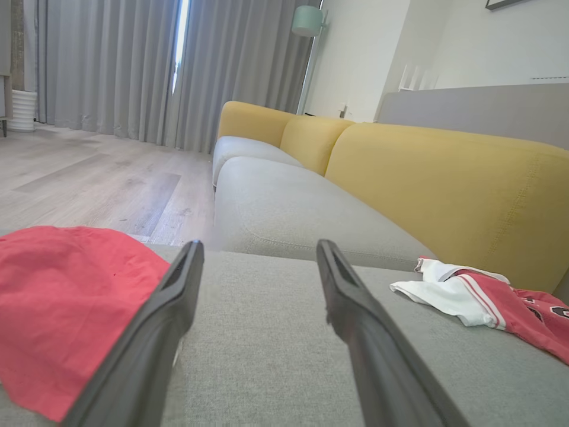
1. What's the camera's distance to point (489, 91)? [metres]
1.180
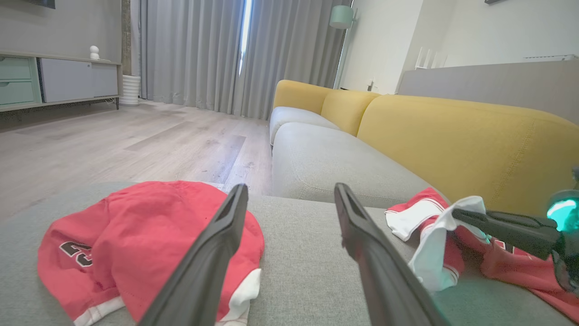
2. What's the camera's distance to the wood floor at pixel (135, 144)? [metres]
1.543
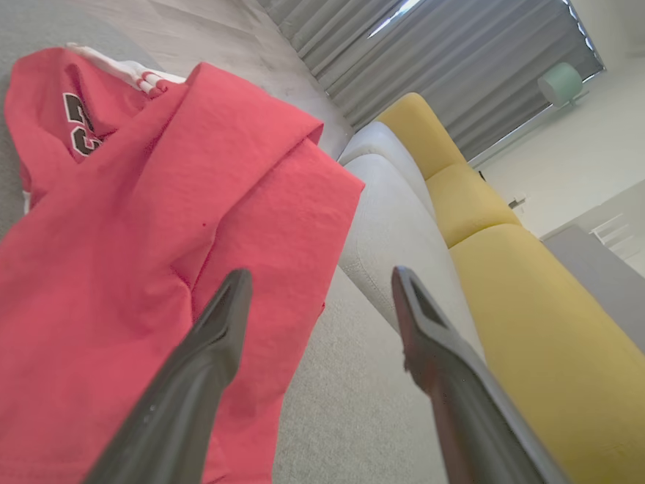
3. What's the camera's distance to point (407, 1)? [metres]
3.072
